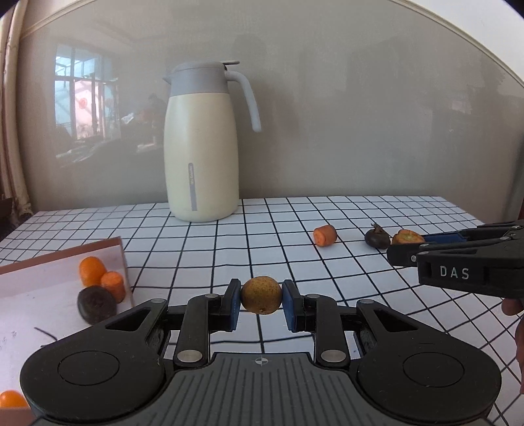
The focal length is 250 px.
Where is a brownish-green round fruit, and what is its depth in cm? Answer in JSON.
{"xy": [261, 295], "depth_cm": 13.6}
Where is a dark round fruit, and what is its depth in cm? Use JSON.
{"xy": [95, 302], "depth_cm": 18.9}
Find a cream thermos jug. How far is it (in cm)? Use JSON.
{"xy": [200, 148], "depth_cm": 36.1}
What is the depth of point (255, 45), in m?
0.41
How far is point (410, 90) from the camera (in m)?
0.47
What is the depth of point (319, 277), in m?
0.28
